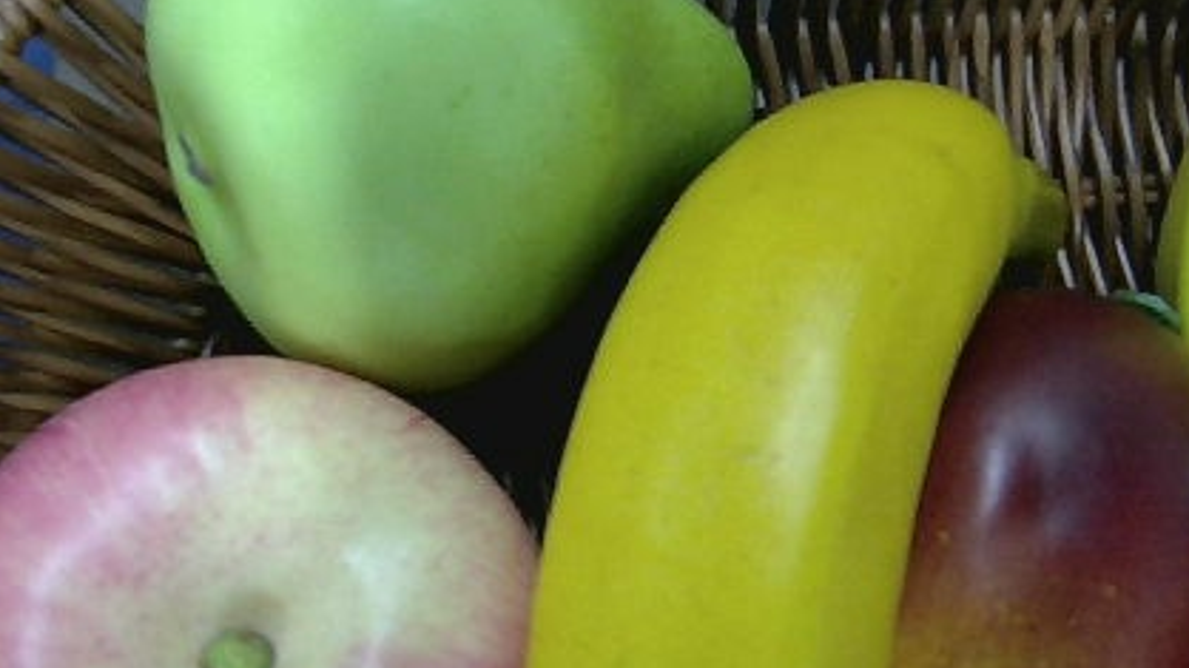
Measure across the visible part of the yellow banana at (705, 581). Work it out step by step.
Actual size ≈ 3.9 cm
Edges: (543, 541), (891, 627)
Size in the image = sqrt((891 - 543)^2 + (627 - 541)^2) = 358 px
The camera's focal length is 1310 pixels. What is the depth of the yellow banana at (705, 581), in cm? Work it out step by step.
Depth = focal length * actual size / size in the image = 1310 * 3.9 / 358 = 14.3 cm
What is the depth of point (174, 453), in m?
0.147
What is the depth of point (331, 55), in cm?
14.9
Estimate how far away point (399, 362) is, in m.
0.166
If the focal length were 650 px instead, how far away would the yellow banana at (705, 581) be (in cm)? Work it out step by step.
Depth = focal length * actual size / size in the image = 650 * 3.9 / 358 = 7.1 cm
